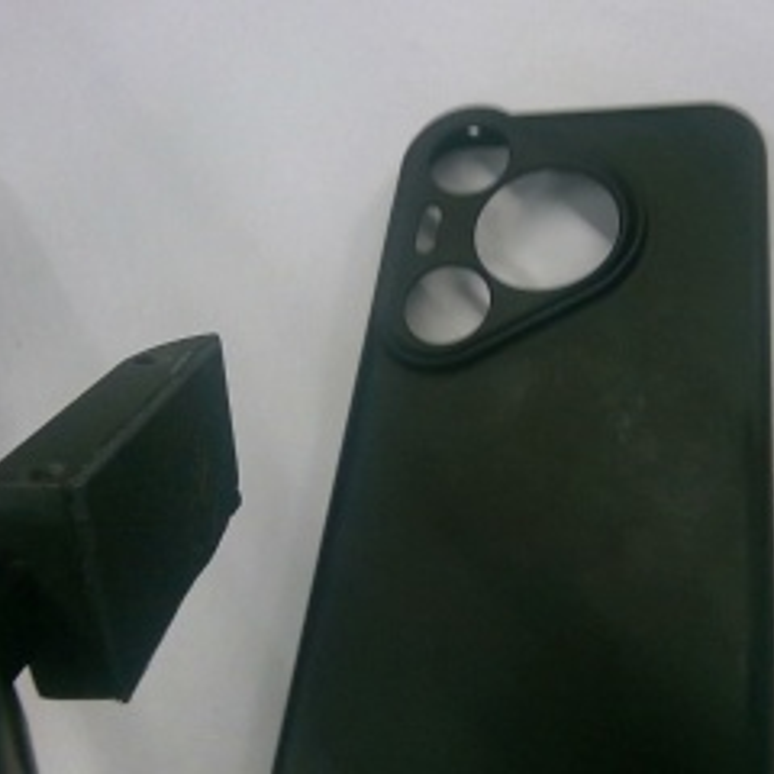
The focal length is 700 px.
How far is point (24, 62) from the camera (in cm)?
23.1
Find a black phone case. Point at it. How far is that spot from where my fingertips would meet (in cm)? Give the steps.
Where the fingertips would meet: at (518, 440), depth ≈ 11.2 cm
Black phone case: at (536, 630), depth ≈ 9.9 cm
Ahead = object depth − fingertip depth = 9.9 − 11.2 = -1.3 cm
Right of the fingertips ≈ 0.2 cm
Down from the fingertips ≈ 2.6 cm
Total distance = √(ahead² + right² + down²) = √((-1.3)² + 0.2² + 2.6²) = 2.9 cm
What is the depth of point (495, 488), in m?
0.119
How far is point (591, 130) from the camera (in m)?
0.149
